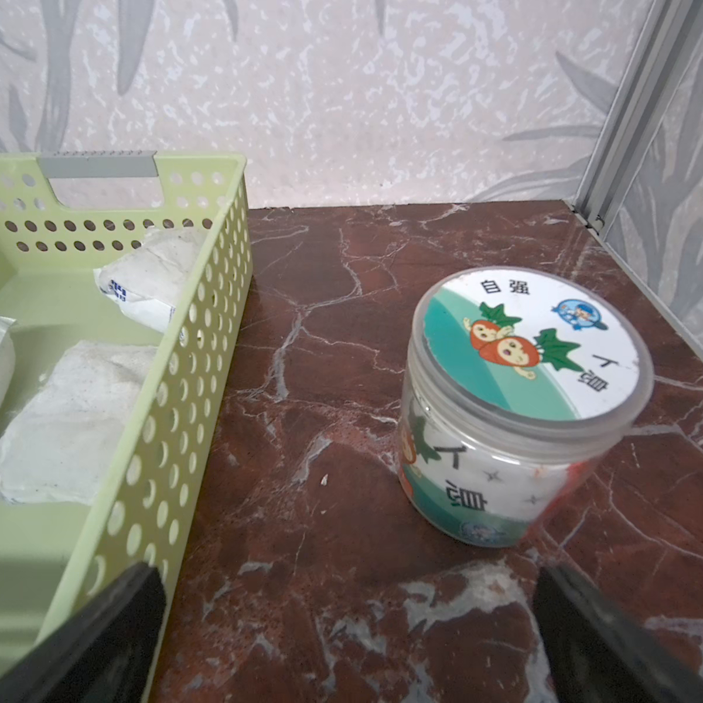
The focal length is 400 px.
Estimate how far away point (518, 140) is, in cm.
40.5
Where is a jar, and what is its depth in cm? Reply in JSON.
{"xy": [530, 367], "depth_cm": 13.7}
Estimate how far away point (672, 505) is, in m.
0.195
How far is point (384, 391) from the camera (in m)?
0.241
